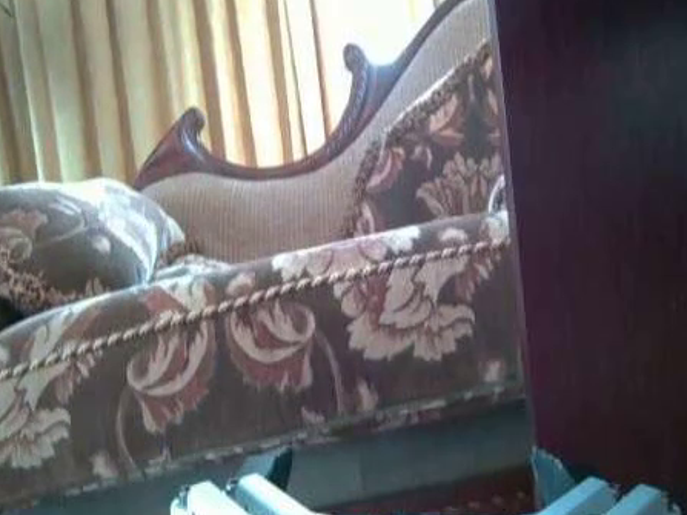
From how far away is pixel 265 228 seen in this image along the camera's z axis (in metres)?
1.647

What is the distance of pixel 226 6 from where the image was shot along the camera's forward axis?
2.392 meters

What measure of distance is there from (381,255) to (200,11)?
6.480ft

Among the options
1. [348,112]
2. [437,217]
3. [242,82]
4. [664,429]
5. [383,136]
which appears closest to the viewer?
[664,429]

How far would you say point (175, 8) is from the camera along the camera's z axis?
2400mm

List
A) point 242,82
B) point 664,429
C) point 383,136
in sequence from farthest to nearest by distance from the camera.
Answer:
1. point 242,82
2. point 383,136
3. point 664,429

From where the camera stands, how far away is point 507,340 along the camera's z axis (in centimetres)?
69.5

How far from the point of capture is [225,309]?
75.8cm

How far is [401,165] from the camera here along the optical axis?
1.371 meters

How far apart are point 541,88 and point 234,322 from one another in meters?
0.498

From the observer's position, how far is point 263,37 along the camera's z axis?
2.388 m

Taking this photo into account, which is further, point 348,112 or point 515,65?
point 348,112

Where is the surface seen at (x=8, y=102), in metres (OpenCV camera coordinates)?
(-1.523, -0.527, 2.429)

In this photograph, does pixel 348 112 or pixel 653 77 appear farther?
pixel 348 112

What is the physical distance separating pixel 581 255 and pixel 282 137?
2081 millimetres

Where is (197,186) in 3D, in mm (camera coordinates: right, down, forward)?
(-485, -175, 1732)

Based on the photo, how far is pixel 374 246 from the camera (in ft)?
2.524

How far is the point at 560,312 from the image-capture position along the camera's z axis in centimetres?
42.4

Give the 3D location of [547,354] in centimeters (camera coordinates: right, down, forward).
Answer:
(18.2, 6.4, 42.6)

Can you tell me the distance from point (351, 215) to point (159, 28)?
150.2 cm

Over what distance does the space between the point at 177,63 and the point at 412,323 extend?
80.60 inches

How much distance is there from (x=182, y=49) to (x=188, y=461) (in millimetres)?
1987

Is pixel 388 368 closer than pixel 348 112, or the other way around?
pixel 388 368
